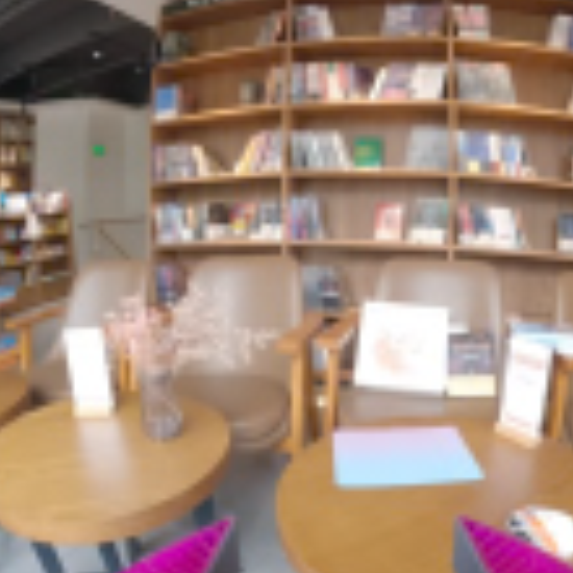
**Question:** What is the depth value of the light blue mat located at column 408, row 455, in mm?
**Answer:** 782 millimetres

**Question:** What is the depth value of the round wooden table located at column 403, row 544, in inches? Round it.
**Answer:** 21 inches

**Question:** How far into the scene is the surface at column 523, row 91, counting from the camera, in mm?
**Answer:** 2162 millimetres

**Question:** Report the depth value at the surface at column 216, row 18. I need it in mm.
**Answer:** 2392 millimetres

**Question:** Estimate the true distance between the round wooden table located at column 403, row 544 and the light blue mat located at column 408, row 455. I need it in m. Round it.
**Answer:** 0.25 metres

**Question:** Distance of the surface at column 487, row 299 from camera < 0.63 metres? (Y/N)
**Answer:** N

